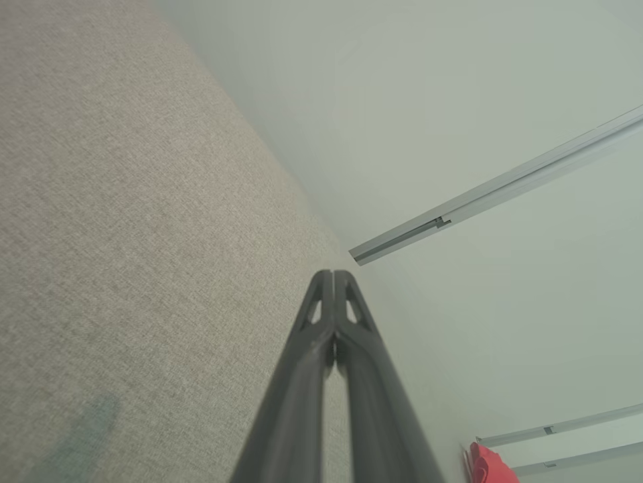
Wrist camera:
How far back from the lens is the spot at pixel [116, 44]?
28.0 cm
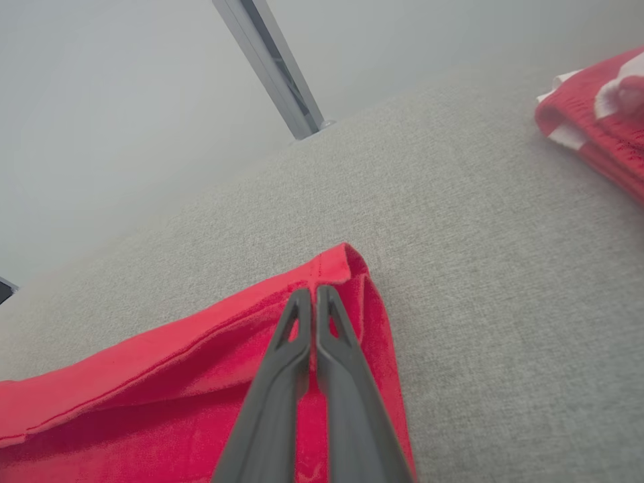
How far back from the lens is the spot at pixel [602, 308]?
13.1 cm
